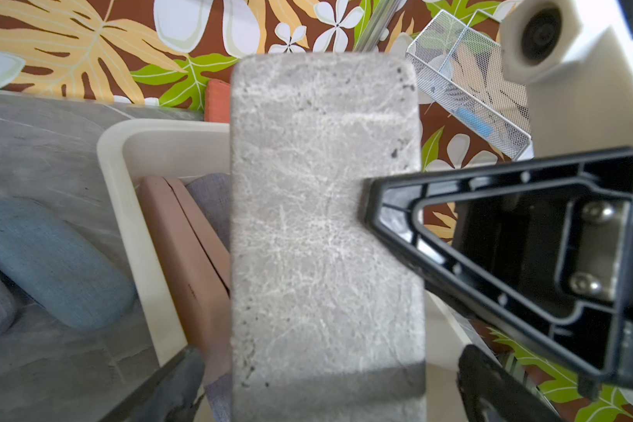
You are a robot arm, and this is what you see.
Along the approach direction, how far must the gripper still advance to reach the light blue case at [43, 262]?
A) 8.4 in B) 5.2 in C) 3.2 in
B)
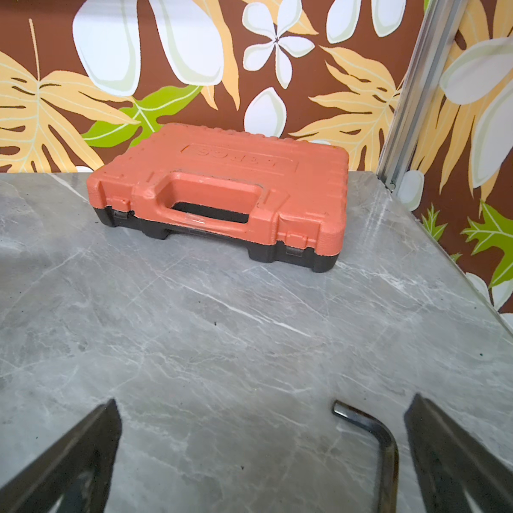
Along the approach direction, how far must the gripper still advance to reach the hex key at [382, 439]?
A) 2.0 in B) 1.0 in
A)
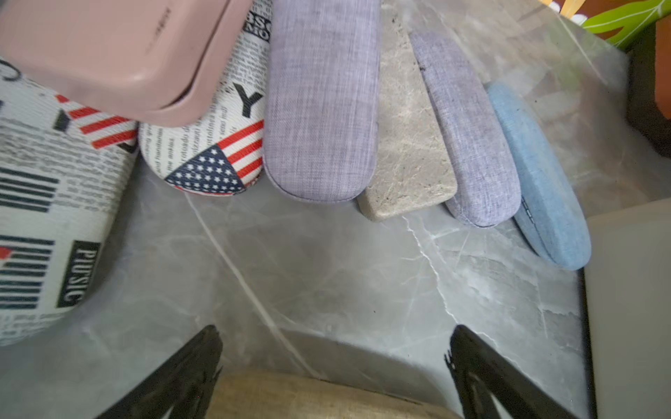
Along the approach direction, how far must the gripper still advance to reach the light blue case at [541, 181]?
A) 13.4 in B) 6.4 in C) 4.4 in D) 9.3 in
C)
